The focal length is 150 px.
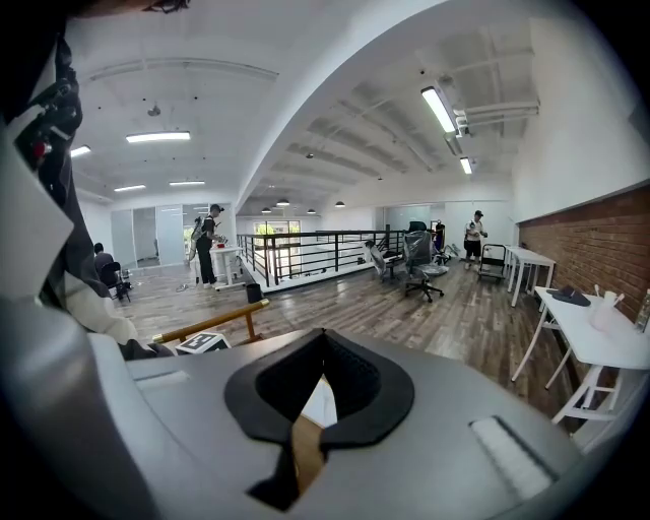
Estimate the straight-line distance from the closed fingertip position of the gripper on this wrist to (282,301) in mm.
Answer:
2307

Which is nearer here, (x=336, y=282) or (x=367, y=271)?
(x=336, y=282)

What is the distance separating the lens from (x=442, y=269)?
6.568ft

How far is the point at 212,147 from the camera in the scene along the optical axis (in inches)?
127.52

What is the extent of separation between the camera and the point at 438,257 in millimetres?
2190

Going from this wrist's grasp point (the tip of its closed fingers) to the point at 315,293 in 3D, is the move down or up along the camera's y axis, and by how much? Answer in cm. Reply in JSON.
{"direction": "down", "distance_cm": 62.3}

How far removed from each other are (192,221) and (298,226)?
3863 millimetres

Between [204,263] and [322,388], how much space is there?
3334 mm

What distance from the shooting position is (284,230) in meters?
5.152

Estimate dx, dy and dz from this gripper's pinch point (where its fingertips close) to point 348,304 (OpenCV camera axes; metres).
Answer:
(0.348, 0.680, 2.005)

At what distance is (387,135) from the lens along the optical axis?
3.067m

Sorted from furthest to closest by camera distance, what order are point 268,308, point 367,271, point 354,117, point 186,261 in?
1. point 186,261
2. point 367,271
3. point 354,117
4. point 268,308

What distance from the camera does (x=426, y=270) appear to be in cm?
200.7

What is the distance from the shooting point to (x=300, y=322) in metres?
1.687

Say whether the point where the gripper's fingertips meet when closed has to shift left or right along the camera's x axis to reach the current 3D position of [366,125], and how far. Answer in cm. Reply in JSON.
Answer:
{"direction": "right", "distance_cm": 87.5}

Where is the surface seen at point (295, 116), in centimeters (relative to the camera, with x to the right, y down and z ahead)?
(-27.0, -123.3, 110.0)

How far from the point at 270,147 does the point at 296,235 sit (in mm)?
1481

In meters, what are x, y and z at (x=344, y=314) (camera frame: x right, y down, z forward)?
(0.251, 0.779, 1.854)

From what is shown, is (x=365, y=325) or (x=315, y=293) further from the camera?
(x=315, y=293)

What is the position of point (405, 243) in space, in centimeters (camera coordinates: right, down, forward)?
(132.6, -15.9, 234.6)

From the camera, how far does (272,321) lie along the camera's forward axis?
1.697 m

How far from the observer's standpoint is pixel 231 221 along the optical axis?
5.327 meters

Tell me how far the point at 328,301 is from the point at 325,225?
339.2cm

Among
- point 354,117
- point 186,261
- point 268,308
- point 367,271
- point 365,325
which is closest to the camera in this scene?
point 365,325

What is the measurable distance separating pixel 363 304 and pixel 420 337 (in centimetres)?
91.5

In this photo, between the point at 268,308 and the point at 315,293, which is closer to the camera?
the point at 268,308

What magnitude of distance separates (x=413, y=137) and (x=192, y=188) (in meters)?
7.158
